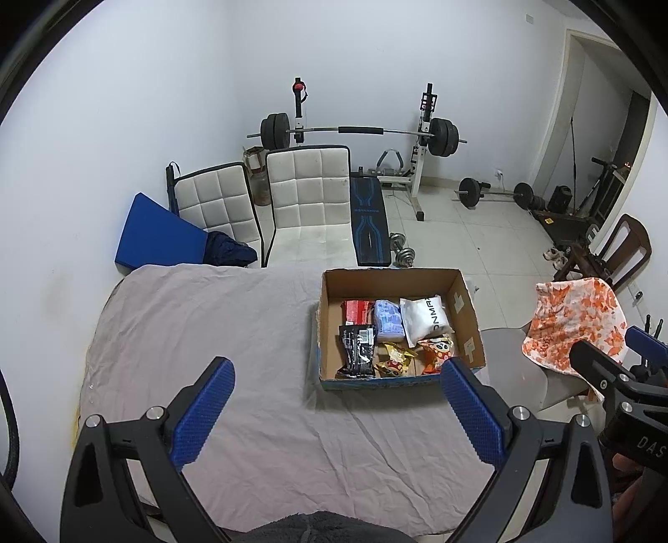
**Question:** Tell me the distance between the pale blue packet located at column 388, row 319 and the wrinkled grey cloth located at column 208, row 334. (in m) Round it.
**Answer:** 0.45

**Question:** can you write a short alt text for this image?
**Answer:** a box of assorted packets on a grey-covered surface, with a barbell rack in the background.

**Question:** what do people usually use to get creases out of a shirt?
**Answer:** an iron or a steamer

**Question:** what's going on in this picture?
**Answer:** an open cardboard box of small packets sits on a grey cloth in front of two robot-style grippers, with white chairs and weightlifting gear in the white room behind it.

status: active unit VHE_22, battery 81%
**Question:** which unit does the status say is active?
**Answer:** the active unit is VHE_22.

